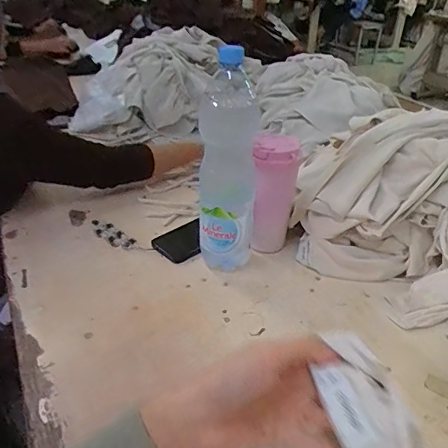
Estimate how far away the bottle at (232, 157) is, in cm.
65.4
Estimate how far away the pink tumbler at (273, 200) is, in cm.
70.1
